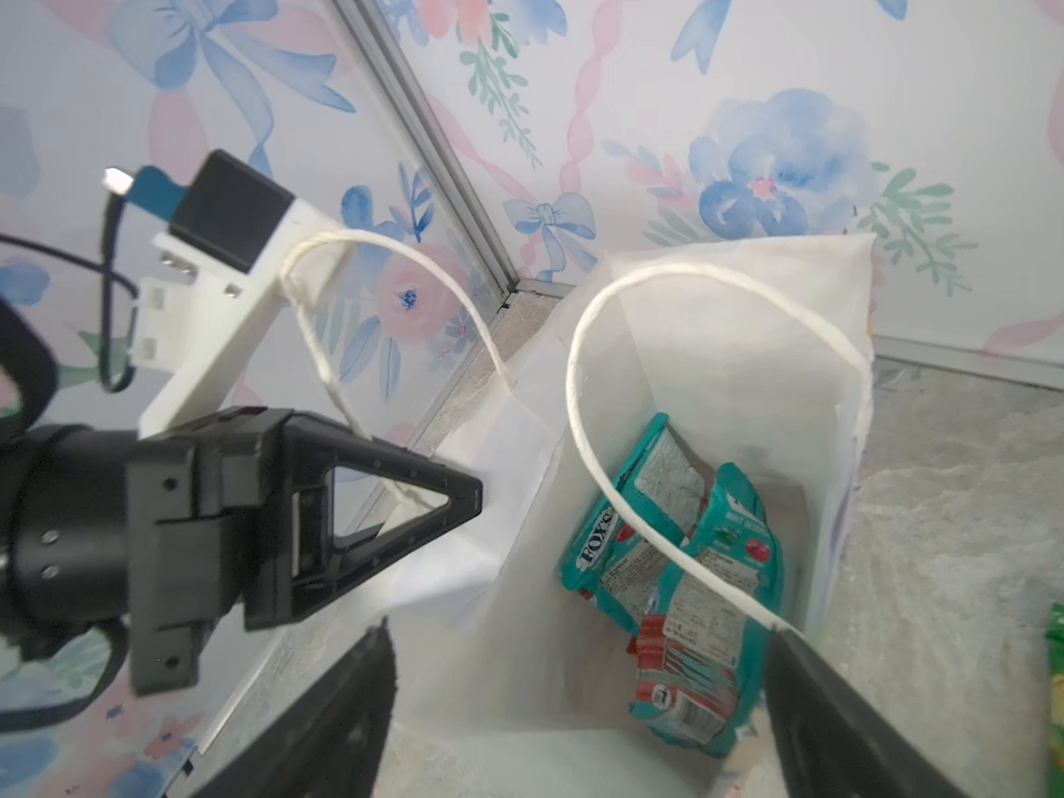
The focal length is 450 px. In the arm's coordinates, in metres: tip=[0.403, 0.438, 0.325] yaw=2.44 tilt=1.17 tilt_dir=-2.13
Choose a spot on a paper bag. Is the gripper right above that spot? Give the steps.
Paper bag: pixel (736, 347)
Going straight down, the gripper lands at: (710, 744)
Offset right in the image ≈ 0.059 m
Offset up in the image ≈ 0.139 m
Image right, in the arm's axes = (cos(yaw), sin(yaw)) = (cos(2.44), sin(2.44)) = (-0.764, 0.645)
Image up, in the arm's axes = (-sin(yaw), cos(yaw)) = (-0.645, -0.764)
Move = offset right · image right + offset up · image up = 0.059 · (-0.764, 0.645) + 0.139 · (-0.645, -0.764) = (-0.135, -0.068) m
Target = tip + move = (0.403, 0.438) + (-0.135, -0.068) = (0.268, 0.370) m
Length of the move = √((-0.135)² + (-0.068)²) = 0.151 m
Lined up (within 0.02 m)? 0.151 ≥ 0.02, so no
